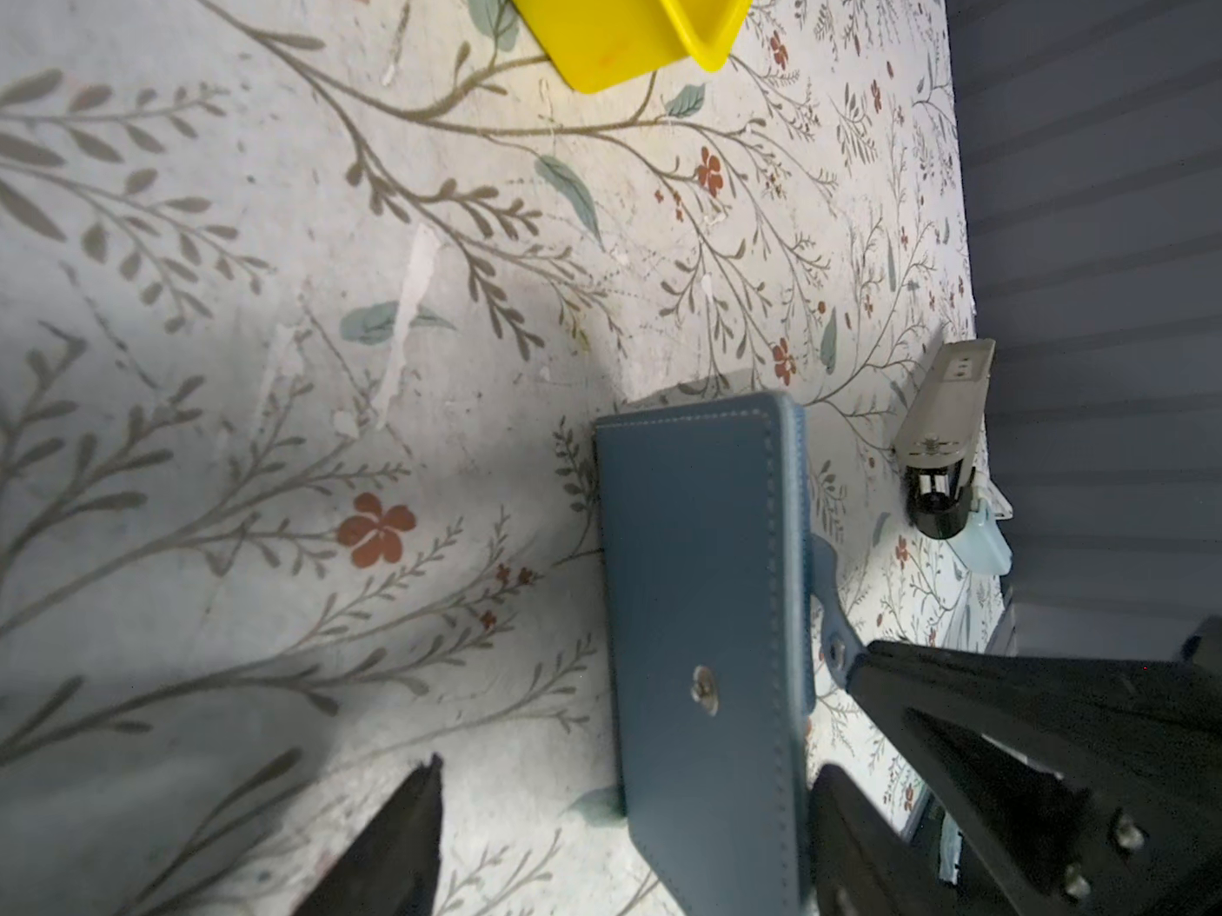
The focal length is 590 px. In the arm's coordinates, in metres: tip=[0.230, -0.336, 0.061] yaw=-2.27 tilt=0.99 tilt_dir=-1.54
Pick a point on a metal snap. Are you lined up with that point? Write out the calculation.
Metal snap: at (706, 693)
Where the gripper would land if lowered straight down: (465, 739)
Error right in the image ~ 0.026 m
Error up in the image ~ 0.010 m
Image right, in the arm's axes = (cos(yaw), sin(yaw)) = (cos(-2.27), sin(-2.27)) = (-0.644, -0.765)
Image up, in the arm's axes = (-sin(yaw), cos(yaw)) = (0.765, -0.644)
Move = error right * image right + error up * image up = 0.026 * (-0.644, -0.765) + 0.010 * (0.765, -0.644) = (-0.009, -0.026) m
Goal = tip + move = (0.230, -0.336) + (-0.009, -0.026) = (0.221, -0.362) m
Length of the move = sqrt((-0.009)**2 + (-0.026)**2) = 0.028 m
Lined up (within 0.02 m)? 0.028 >= 0.02, so no
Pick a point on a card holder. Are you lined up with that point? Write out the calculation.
Card holder: at (699, 577)
Where the gripper would land if lowered straight down: (465, 739)
Error right in the image ~ 0.022 m
Error up in the image ~ 0.031 m
Image right, in the arm's axes = (cos(yaw), sin(yaw)) = (cos(-2.27), sin(-2.27)) = (-0.644, -0.765)
Image up, in the arm's axes = (-sin(yaw), cos(yaw)) = (0.765, -0.644)
Move = error right * image right + error up * image up = 0.022 * (-0.644, -0.765) + 0.031 * (0.765, -0.644) = (0.010, -0.037) m
Goal = tip + move = (0.230, -0.336) + (0.010, -0.037) = (0.240, -0.373) m
Length of the move = sqrt(0.010**2 + (-0.037)**2) = 0.038 m
Lined up (within 0.02 m)? 0.038 >= 0.02, so no
